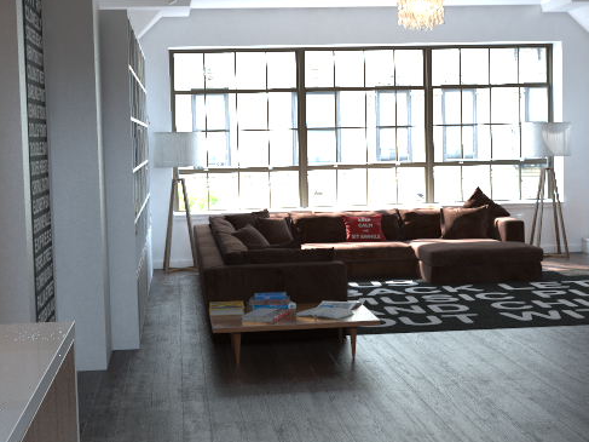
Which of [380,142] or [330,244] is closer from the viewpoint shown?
[330,244]

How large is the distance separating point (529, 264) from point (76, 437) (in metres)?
7.50

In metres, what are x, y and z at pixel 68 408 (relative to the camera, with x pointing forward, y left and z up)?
(3.51, 0.74, -0.61)

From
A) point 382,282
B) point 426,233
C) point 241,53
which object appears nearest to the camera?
point 382,282

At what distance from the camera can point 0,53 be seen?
560 cm

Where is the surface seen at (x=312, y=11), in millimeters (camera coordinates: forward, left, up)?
(12511, -213, 2447)

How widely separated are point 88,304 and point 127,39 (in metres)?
1.91

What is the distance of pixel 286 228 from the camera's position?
11.4m

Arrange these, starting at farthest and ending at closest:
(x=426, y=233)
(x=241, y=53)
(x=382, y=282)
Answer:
(x=241, y=53)
(x=426, y=233)
(x=382, y=282)

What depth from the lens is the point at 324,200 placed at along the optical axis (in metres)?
13.1

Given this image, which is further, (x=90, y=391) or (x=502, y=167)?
(x=502, y=167)

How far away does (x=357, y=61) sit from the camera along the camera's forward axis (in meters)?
13.0

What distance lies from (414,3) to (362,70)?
3.27m

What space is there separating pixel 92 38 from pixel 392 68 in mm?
6675

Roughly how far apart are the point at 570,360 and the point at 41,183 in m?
3.51

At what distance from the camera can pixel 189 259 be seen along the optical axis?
12.6m

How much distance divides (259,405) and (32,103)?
2.11 m

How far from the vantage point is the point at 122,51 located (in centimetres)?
756

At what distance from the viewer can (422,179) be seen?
13.2 metres

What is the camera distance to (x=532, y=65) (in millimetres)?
13234

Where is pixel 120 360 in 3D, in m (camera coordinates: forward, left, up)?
(7.35, 1.19, -0.95)

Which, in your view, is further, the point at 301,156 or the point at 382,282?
the point at 301,156

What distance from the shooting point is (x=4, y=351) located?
3276 mm
